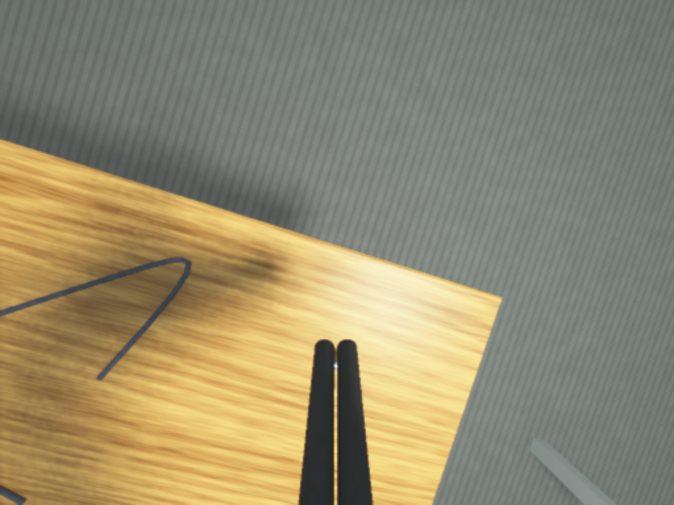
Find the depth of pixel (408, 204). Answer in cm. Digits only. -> 114.4
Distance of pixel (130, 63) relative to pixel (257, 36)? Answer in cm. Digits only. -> 44.1
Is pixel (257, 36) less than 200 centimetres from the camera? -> yes
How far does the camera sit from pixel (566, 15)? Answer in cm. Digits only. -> 115.1
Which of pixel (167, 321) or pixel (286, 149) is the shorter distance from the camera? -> pixel (167, 321)
